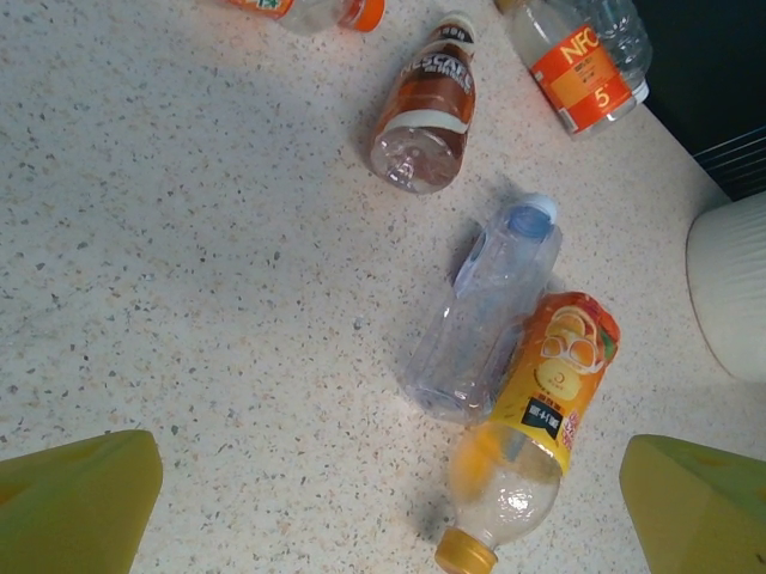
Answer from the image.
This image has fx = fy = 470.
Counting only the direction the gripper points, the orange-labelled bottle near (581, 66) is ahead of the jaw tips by 15.0 inches.
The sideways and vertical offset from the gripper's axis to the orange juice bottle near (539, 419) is 3.5 inches right and 4.9 inches down.
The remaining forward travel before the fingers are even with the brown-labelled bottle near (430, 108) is 8.8 inches.
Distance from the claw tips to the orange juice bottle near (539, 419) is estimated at 8.3 inches.
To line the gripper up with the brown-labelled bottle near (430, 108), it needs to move 0.9 inches right.
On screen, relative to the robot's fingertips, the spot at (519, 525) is lower.
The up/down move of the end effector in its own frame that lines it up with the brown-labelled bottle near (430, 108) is 1.7 inches up.
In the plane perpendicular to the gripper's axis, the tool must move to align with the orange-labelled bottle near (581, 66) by 6.4 inches right and 2.4 inches up.
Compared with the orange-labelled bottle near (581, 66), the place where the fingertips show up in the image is lower.
